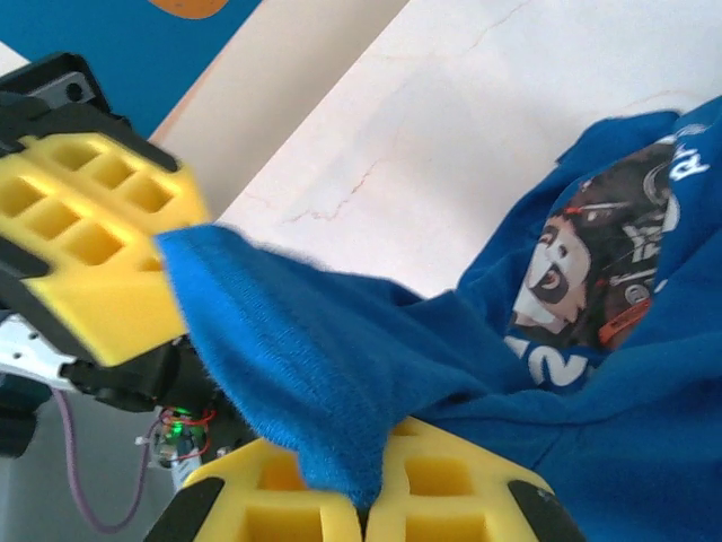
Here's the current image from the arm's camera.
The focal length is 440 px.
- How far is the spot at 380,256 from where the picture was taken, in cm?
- 43.3 cm
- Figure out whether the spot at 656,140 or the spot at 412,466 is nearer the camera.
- the spot at 412,466
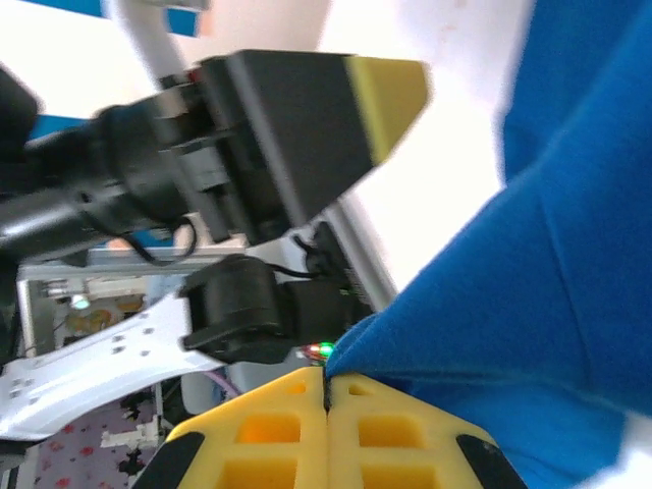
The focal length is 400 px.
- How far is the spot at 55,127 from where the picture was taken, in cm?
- 48.3 cm
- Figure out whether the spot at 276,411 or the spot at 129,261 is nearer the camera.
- the spot at 276,411
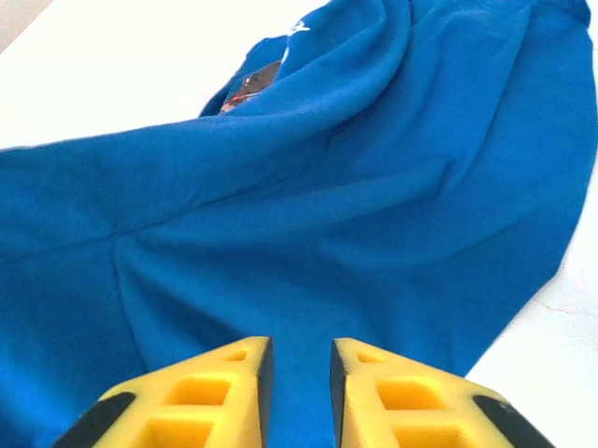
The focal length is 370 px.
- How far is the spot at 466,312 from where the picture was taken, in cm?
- 23.5 cm
